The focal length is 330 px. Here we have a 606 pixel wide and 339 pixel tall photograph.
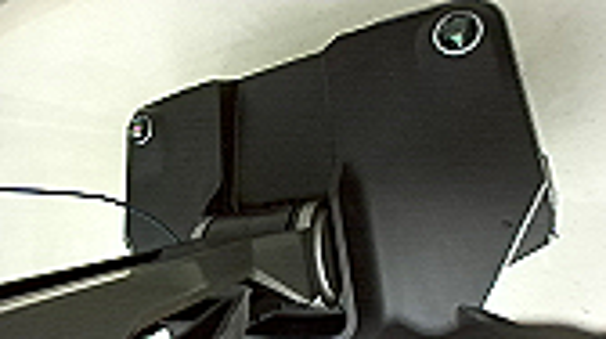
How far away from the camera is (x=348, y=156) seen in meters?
0.426

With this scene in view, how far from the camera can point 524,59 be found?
0.596 meters

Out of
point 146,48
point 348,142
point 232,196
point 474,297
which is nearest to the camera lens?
point 474,297

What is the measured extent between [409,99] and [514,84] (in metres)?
0.114

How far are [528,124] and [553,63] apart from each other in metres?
0.322

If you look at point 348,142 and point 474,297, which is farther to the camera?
point 348,142

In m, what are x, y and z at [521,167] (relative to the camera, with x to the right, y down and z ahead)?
(0.242, -0.002, 0.361)

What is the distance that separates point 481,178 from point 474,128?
0.060 metres

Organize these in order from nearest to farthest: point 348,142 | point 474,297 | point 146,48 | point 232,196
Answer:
1. point 474,297
2. point 348,142
3. point 232,196
4. point 146,48

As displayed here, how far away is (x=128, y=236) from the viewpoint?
0.601 m

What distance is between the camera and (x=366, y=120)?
42.7 cm

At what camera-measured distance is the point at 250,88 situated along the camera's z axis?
583 millimetres

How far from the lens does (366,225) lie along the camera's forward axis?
15.85 inches

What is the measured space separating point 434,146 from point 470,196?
0.235 ft

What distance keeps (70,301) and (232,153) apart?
40.2 cm

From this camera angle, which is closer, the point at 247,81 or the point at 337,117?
the point at 337,117

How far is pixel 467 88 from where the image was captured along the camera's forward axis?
0.391 meters

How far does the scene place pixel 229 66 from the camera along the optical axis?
2.842 ft

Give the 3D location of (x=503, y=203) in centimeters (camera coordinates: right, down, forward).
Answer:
(22.3, 3.8, 36.2)

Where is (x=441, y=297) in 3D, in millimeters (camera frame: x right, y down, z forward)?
(157, 145, 366)

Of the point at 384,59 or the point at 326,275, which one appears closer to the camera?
the point at 326,275

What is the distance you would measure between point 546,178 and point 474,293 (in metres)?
0.147

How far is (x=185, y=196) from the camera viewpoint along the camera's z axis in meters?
0.550
